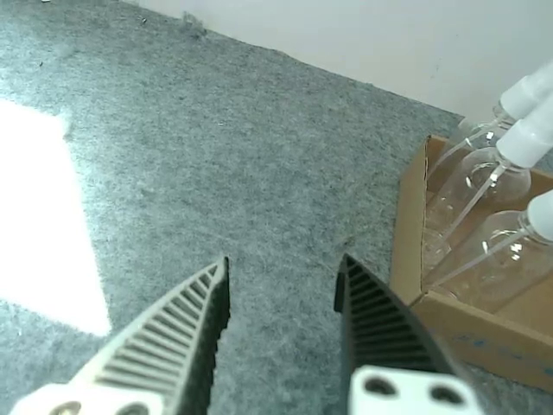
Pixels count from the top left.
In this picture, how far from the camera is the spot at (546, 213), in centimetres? That's 18.1 cm.
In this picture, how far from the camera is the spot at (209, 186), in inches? About 12.1 in.
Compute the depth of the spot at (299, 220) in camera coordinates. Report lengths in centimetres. Close to 30.2 cm.
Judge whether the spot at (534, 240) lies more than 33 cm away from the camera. no
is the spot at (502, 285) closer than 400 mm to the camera yes
